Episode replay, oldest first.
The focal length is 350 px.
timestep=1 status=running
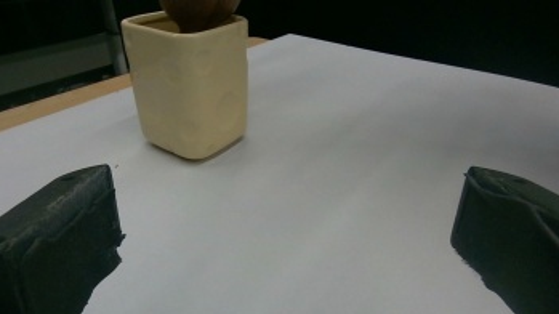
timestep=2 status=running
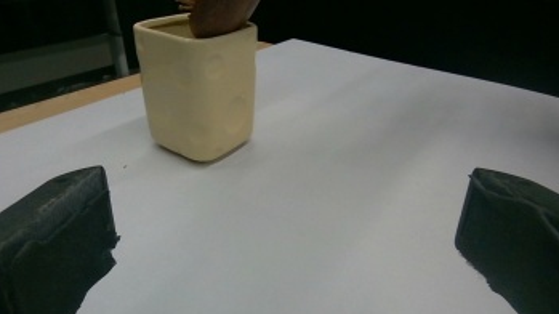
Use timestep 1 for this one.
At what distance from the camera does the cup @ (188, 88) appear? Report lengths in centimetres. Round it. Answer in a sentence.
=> Along the camera's viewing axis, the cup @ (188, 88) is 27 cm out.
